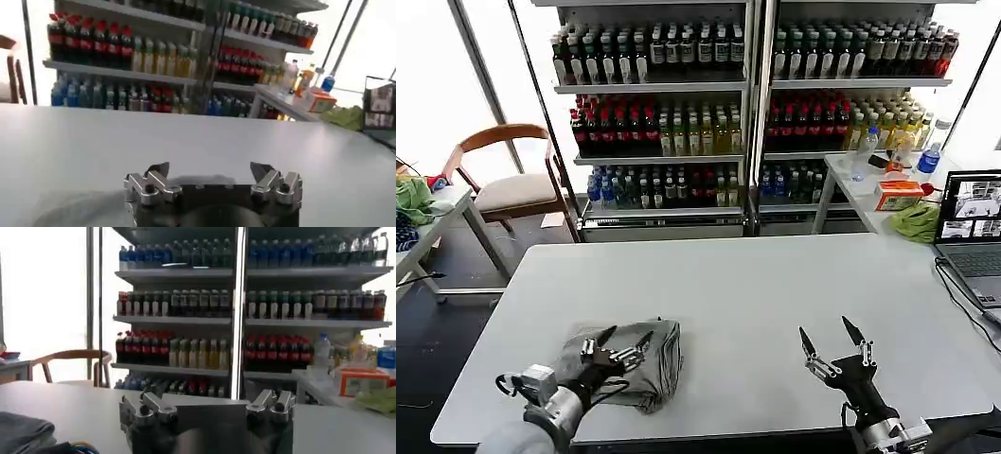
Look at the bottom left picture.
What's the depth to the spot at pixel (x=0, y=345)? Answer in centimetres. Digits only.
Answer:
120.0
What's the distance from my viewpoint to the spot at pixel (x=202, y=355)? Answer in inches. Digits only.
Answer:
56.7
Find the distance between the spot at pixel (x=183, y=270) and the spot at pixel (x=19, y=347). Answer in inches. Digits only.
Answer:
91.9
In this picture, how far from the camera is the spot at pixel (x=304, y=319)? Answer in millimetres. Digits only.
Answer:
1364
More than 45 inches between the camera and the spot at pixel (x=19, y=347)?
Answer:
Yes.
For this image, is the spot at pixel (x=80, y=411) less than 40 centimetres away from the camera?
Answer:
No.
